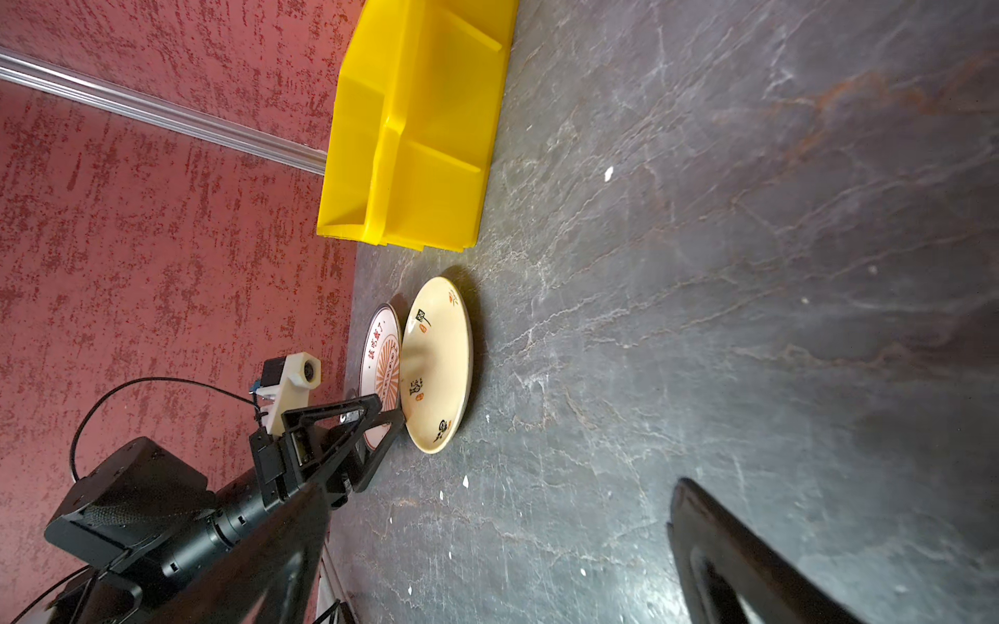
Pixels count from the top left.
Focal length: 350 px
fingers-to-yellow plastic bin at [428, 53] vertical offset, tool frame = 0.125 m up
tool tip to the cream plate at [435, 360] = 0.271 m
remaining stroke from fingertips to the yellow plastic bin = 0.248 m
